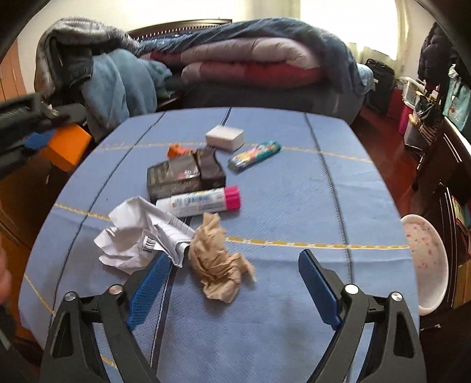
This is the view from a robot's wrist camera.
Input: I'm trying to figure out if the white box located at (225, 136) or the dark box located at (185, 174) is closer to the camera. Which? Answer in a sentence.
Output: Of the white box located at (225, 136) and the dark box located at (185, 174), the camera is closer to the dark box.
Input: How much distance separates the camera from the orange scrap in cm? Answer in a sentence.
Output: From the look of it, the orange scrap is 22.6 cm from the camera.
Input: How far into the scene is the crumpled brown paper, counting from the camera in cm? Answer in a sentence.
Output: The distance from the camera to the crumpled brown paper is 12.4 cm.
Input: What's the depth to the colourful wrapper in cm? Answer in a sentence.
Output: Looking through the camera, the colourful wrapper is about 22.8 cm away.
